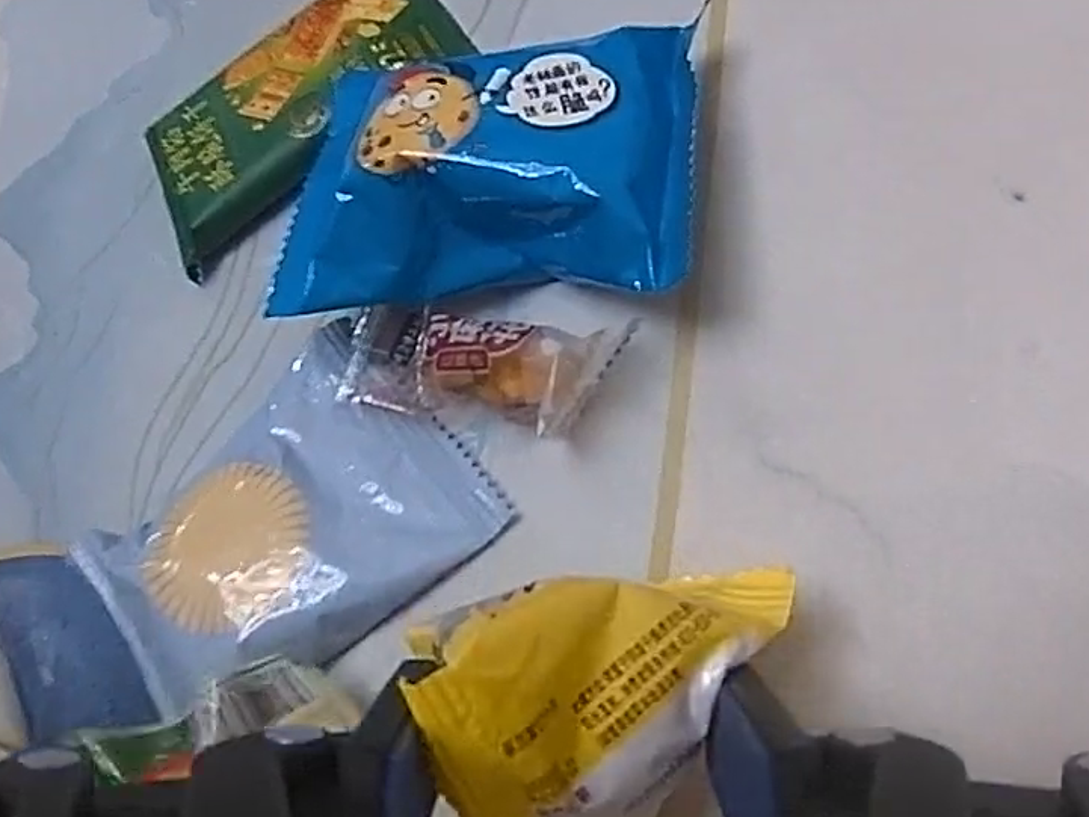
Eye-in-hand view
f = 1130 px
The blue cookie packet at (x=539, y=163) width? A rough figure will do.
about 5 cm
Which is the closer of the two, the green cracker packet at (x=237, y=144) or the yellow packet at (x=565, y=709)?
the yellow packet
